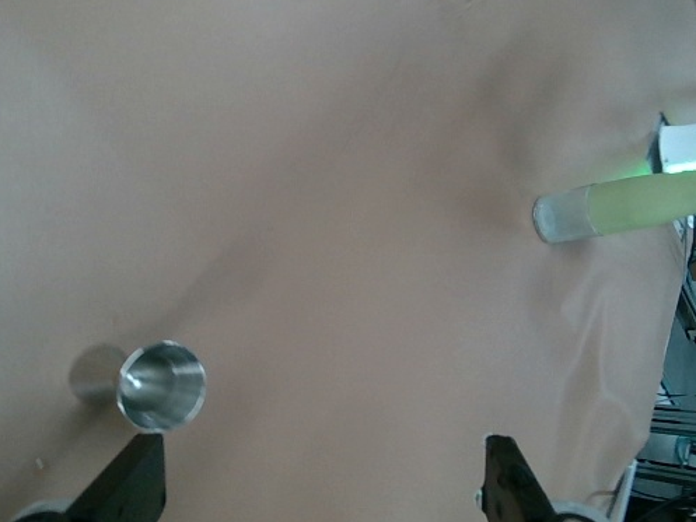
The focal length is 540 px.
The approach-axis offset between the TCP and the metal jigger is 13.6 cm.
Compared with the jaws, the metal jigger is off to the left.
